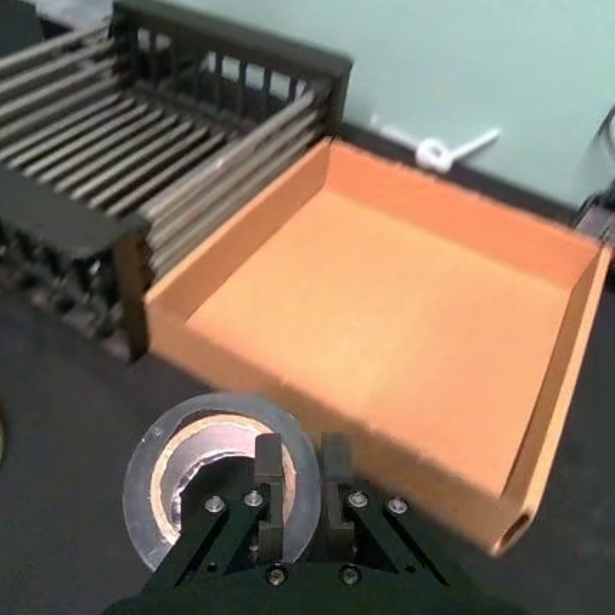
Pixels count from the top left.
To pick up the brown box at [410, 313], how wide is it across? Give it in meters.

around 0.202 m

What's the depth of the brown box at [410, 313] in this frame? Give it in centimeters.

around 34.4 cm

